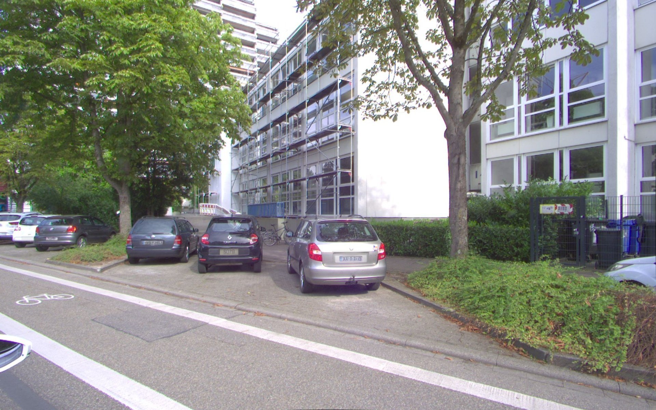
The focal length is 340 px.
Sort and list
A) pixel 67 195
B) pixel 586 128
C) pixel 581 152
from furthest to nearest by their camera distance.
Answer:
pixel 67 195 > pixel 581 152 > pixel 586 128

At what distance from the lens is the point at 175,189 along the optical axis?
68.8 feet

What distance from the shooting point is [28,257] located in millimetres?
11813

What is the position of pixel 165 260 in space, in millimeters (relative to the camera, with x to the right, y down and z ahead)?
(-5370, 1572, 11071)

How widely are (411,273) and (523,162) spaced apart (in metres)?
10.6

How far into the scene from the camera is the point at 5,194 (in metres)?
21.1

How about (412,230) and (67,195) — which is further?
(67,195)

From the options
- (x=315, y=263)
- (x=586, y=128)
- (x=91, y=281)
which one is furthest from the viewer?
(x=586, y=128)

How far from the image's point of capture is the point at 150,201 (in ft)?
66.3

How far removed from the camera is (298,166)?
2047 cm

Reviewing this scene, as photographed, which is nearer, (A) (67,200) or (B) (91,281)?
(B) (91,281)

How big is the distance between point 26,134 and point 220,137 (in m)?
13.4

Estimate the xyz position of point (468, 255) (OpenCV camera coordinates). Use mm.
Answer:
(2743, 842, 6587)

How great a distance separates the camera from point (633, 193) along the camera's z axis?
13.5 m

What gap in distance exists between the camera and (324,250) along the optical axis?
6.06m

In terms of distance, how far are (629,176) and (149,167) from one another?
23387 mm

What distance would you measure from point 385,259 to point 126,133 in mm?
12996

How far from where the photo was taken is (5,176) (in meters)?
21.3

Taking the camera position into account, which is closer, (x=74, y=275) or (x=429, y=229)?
(x=74, y=275)

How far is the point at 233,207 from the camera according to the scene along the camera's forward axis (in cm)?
3072

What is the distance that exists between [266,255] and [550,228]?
937 centimetres

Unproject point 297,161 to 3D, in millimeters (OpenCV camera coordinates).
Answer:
(-1933, -2969, 20796)

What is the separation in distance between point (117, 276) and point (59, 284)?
1.17 m
